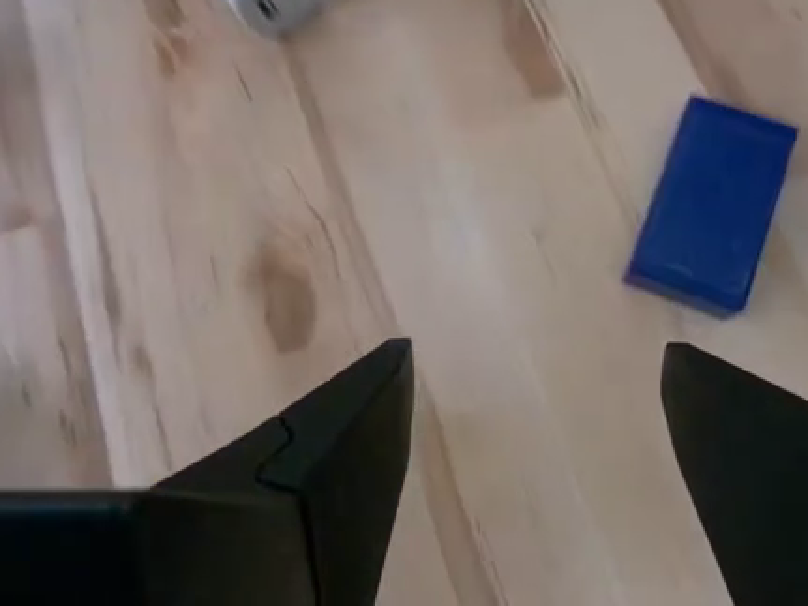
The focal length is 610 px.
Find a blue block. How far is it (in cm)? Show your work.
Position in the image: (713, 203)
Endpoints: (681, 302), (744, 112)
Size in pixels = √((744 − 681)² + (302 − 112)²) = 200 px
Physical size ≈ 6.2 cm
Distance = focal length × physical size / size in pixels = 610 × 6.2 / 200 = 18.9 cm
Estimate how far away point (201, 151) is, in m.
0.208
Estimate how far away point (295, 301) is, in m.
0.194
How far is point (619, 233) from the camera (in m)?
0.193
